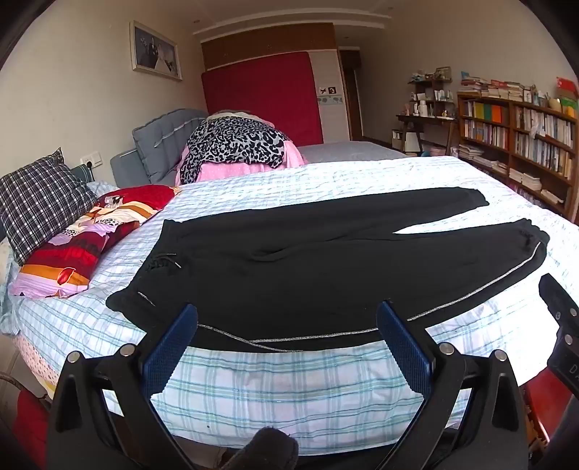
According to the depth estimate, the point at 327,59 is 2.87 m from the camera.
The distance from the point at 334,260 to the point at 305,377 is 0.18 m.
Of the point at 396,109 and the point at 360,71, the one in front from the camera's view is the point at 396,109.
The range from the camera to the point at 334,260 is 0.33 m.
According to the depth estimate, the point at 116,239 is 0.48 m from the camera.
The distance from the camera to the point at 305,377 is 0.19 m.
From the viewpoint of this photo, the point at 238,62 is 2.76 m away.
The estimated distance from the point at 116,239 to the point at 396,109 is 4.39 m.
